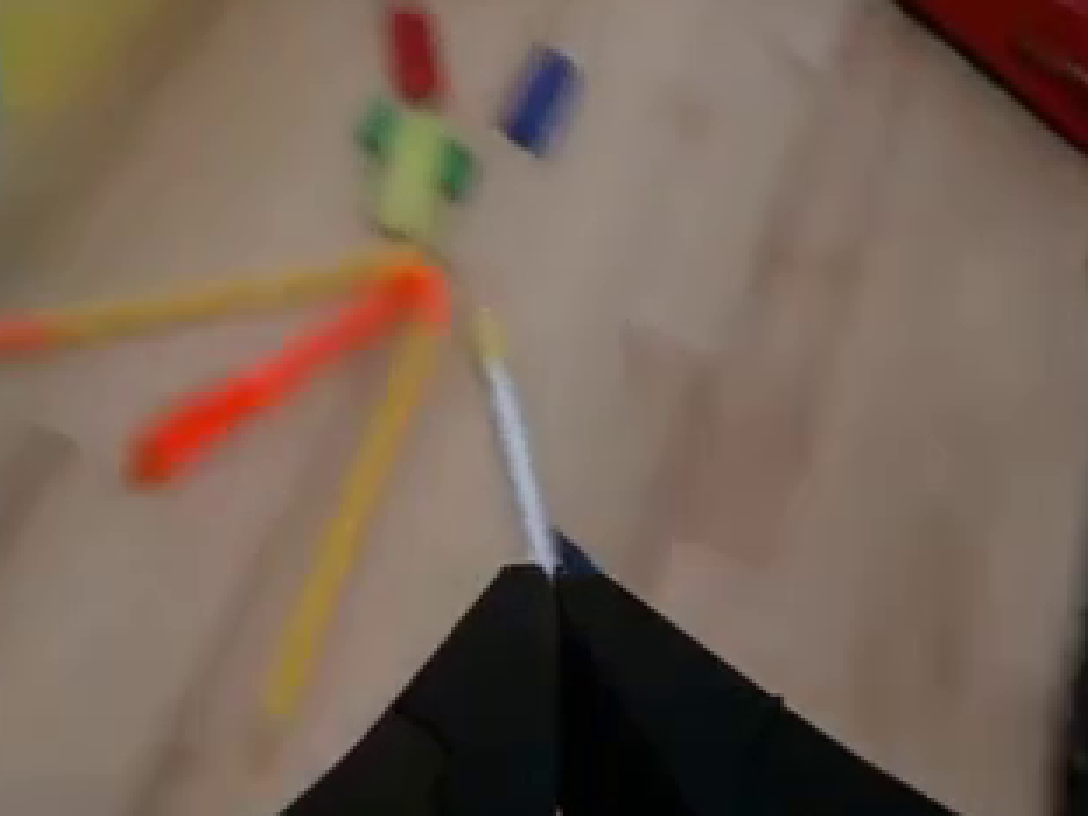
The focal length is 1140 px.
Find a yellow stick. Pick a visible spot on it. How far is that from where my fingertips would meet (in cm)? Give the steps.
Where the fingertips would meet: at (564, 629), depth: about 11.0 cm
Yellow stick: at (418, 355), depth: about 42.8 cm
Ahead = object depth - fingertip depth = 42.8 - 11.0 = 31.8 cm
Right of the fingertips: about -2.6 cm
Down from the fingertips: about -4.8 cm
Total distance = sqrt(ahead^2 + right^2 + down^2) = sqrt(31.8^2 + (-2.6)^2 + (-4.8)^2) = 32.3 cm
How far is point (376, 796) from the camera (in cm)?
6.3
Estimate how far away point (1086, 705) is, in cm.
46.7
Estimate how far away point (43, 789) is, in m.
0.338
